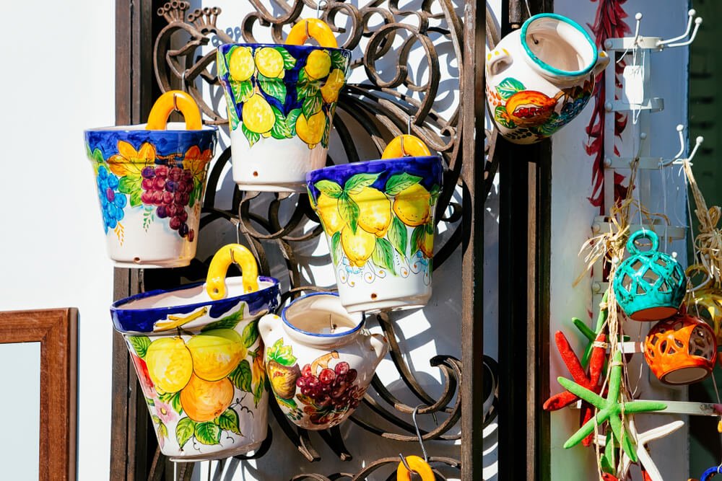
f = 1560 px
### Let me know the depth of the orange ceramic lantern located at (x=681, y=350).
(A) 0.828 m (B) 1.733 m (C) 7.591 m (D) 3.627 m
(B) 1.733 m

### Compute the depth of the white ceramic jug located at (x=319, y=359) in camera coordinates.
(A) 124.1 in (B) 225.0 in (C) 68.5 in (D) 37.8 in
(C) 68.5 in

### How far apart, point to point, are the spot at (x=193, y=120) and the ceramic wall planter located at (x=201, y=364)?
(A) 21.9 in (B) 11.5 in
(B) 11.5 in

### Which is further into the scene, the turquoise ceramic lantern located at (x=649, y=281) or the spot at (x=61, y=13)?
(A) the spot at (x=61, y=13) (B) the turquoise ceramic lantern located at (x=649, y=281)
(A) the spot at (x=61, y=13)

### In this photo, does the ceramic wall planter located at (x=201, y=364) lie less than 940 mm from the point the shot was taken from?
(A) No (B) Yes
(A) No

